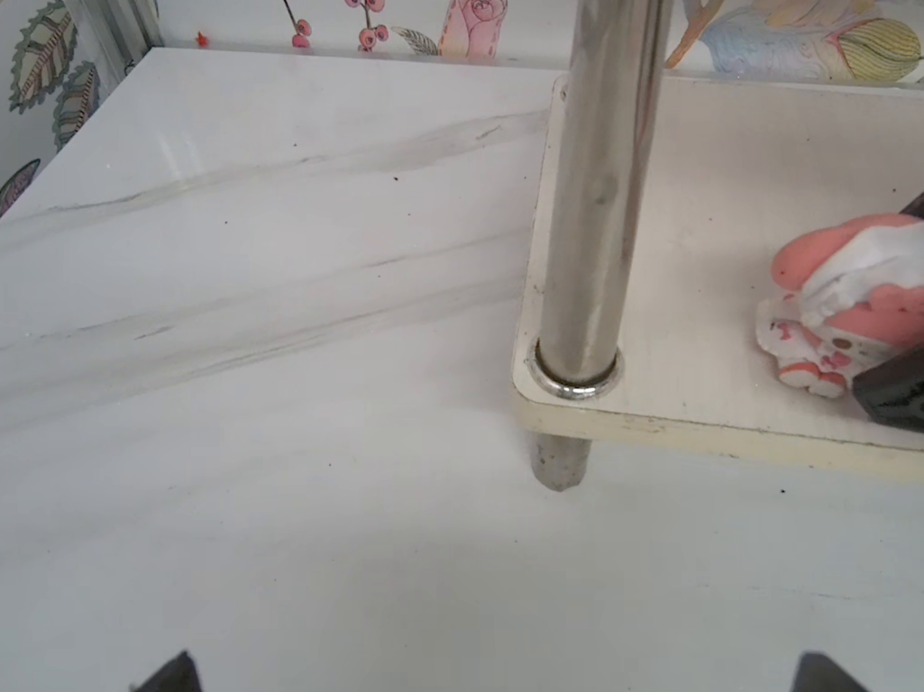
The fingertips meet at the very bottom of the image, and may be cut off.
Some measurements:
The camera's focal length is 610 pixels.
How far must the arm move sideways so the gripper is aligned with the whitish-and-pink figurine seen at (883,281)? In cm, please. 9.9 cm to the right
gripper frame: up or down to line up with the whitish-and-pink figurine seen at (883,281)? up
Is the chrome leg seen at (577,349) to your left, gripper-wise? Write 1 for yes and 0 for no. 0
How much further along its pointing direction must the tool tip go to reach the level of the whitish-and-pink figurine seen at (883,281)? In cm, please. 8.5 cm
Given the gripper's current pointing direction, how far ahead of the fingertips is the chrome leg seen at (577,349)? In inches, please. 4.0 in
